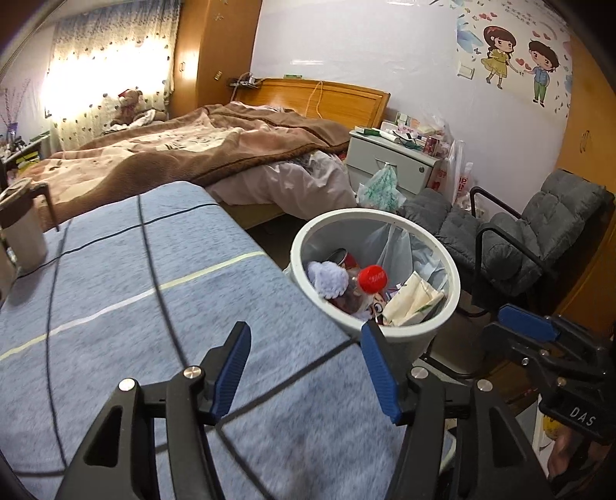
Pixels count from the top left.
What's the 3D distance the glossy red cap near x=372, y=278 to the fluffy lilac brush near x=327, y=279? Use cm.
4.9 centimetres.
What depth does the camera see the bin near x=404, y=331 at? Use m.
0.228 metres.
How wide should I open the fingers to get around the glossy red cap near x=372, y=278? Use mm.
34 millimetres.
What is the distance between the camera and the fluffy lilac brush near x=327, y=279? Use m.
0.259 metres.
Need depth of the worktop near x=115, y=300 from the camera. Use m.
0.198 metres.
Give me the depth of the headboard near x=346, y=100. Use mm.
1214 millimetres.
